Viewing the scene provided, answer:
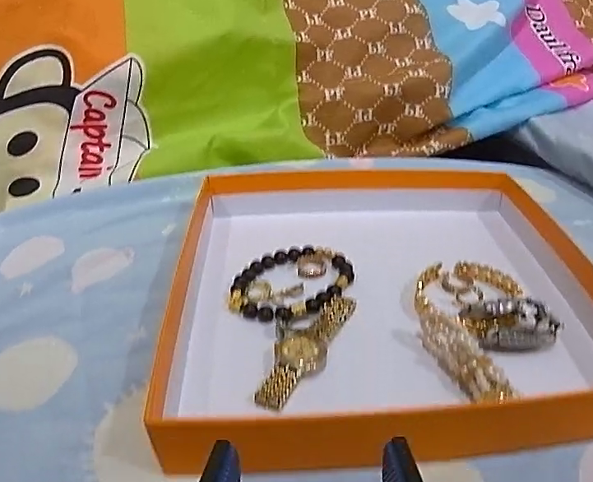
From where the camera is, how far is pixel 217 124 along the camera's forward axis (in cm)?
41.6

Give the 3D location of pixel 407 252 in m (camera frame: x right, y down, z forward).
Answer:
(0.065, 0.006, 0.294)

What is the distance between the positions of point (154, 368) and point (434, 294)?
0.500 feet

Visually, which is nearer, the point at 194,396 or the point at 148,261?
the point at 194,396

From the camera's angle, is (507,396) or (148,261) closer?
(507,396)

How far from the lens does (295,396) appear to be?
0.200 meters

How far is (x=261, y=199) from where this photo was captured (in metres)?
0.335

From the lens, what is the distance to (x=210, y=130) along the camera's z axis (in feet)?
1.334

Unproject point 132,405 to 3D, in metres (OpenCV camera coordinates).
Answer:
(-0.069, 0.066, 0.194)

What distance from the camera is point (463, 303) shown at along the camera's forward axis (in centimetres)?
25.0

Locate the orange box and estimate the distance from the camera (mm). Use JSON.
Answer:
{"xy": [416, 423], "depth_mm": 156}

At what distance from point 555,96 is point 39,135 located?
0.492 meters

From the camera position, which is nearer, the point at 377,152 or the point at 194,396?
the point at 194,396

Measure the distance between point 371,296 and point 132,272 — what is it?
0.134 metres

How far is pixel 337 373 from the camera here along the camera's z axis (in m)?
0.211

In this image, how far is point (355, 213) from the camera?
1.108 ft

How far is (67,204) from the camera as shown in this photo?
1.161 ft

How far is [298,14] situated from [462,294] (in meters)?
0.315
